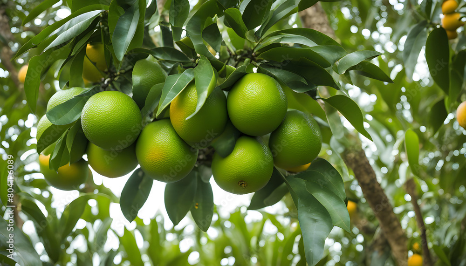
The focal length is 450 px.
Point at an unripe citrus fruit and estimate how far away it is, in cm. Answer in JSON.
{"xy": [164, 153], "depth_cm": 53.3}
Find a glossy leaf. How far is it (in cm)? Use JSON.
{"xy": [438, 57], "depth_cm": 73.1}
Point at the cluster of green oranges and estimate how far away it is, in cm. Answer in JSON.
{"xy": [188, 135], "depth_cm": 53.1}
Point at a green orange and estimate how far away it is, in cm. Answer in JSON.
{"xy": [201, 119], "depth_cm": 51.7}
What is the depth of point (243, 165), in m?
0.53
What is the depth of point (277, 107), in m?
0.53
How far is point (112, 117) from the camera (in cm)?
52.2
